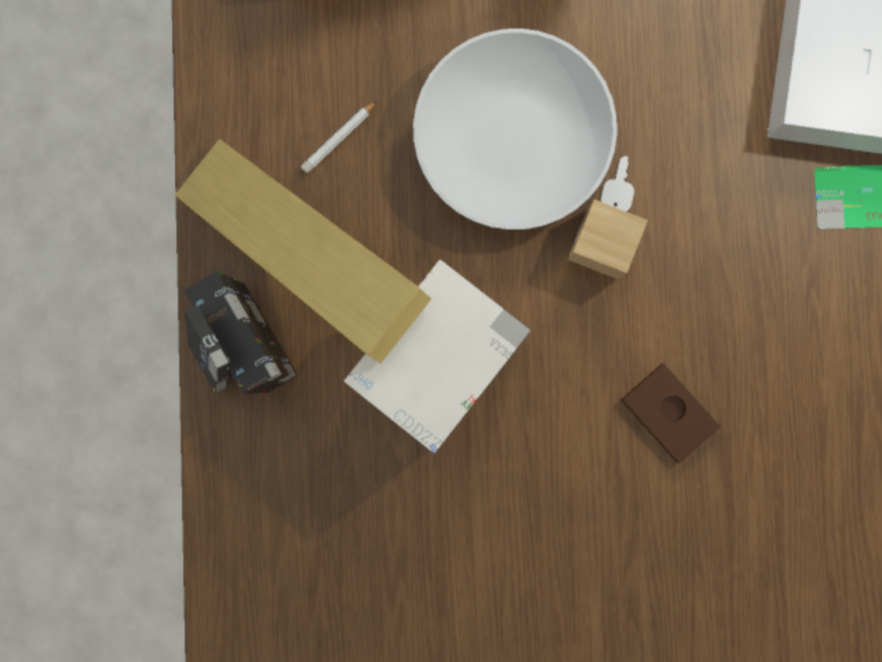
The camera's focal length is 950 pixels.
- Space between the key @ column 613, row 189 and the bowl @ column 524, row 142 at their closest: 24 mm
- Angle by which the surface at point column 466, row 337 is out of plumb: 90 deg
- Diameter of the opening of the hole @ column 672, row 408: 22 mm
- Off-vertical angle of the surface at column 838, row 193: 90 deg
